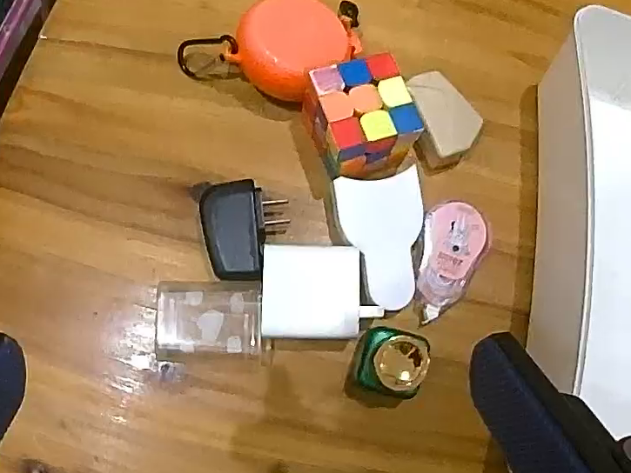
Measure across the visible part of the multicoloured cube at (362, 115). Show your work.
Physical size ~ 7.0 cm
Endpoints: (343, 63), (382, 170)
Apparent size = sqrt((382 - 343)**2 + (170 - 63)**2) = 114 px
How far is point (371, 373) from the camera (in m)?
0.276
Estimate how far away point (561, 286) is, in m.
0.263
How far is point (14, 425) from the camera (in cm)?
29.7
